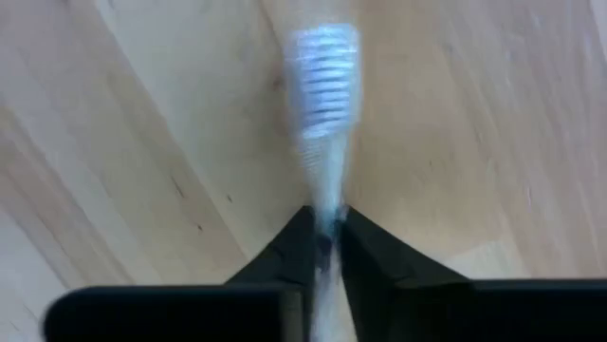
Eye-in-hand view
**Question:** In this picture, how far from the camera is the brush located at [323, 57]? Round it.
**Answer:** 3in

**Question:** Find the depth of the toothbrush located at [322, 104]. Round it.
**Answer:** 3in

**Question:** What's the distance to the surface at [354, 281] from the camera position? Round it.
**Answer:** 3in

